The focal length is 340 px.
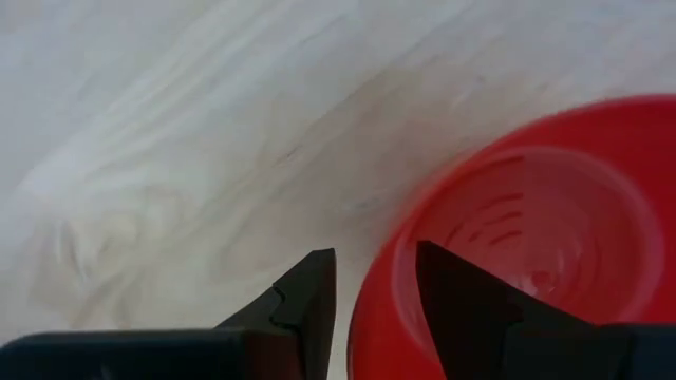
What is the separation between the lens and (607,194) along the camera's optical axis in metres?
0.10

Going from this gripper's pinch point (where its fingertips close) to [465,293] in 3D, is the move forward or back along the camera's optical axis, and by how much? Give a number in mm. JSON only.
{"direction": "back", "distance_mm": 38}

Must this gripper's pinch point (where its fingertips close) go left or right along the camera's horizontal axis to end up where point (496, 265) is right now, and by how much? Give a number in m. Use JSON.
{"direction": "right", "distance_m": 0.042}

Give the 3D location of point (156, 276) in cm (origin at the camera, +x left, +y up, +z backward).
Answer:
(6.7, -3.0, -12.3)

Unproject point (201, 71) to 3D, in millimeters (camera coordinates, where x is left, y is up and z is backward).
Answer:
(43, 38, -104)

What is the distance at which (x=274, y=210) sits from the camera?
0.378 feet

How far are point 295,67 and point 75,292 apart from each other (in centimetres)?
11.6

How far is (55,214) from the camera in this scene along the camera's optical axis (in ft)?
0.39

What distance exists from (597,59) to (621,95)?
0.044ft

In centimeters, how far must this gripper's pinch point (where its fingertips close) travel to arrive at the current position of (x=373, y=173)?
2.5

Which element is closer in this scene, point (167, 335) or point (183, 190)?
point (167, 335)

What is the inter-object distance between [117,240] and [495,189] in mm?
129

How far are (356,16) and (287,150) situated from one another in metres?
0.04

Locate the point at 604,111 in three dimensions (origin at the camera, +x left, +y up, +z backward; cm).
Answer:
(-7.9, 2.5, -10.1)

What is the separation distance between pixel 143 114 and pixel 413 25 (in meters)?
0.09

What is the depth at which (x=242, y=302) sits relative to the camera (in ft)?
0.41

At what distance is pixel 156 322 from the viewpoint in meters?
0.13

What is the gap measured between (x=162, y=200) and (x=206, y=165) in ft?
0.07

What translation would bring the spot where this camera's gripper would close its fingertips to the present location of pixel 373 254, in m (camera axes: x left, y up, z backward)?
(-0.001, -0.002, -0.009)

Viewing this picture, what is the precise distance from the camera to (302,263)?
0.290ft

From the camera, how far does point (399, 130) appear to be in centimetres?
10.7

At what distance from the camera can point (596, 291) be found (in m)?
0.11

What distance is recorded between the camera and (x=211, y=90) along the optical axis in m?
0.11

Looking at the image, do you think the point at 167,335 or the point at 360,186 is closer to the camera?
the point at 167,335
